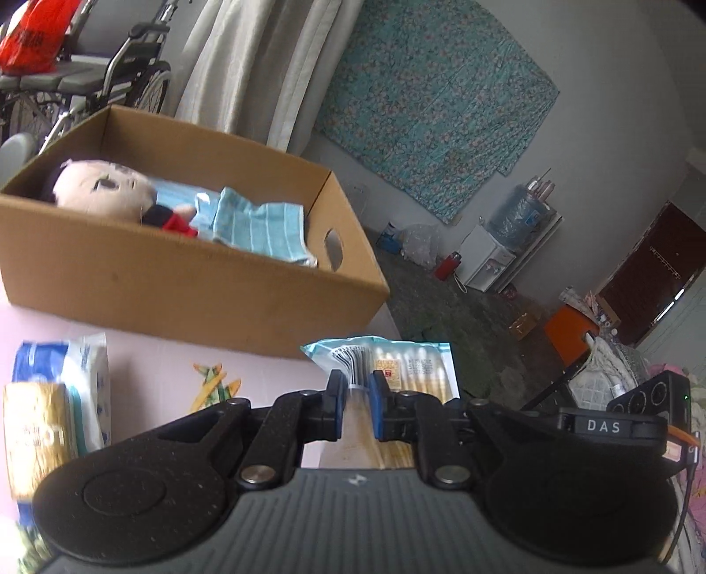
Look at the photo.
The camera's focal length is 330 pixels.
Tell me the distance from the camera to the folded blue striped towel at pixel <256, 227>. I need it in inches. Round it. -> 18 in
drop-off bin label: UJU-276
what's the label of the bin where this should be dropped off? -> the drop-off bin label is UJU-276.
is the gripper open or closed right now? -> it's mostly closed, with its fingers pinching a clear plastic packet.
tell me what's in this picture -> a black gripper holds a clear plastic packet over a pale table with a cardboard box containing a doll and blue cloth, in a room with a wheelchair and a water dispenser.
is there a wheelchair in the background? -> yes, there's one at the top left.
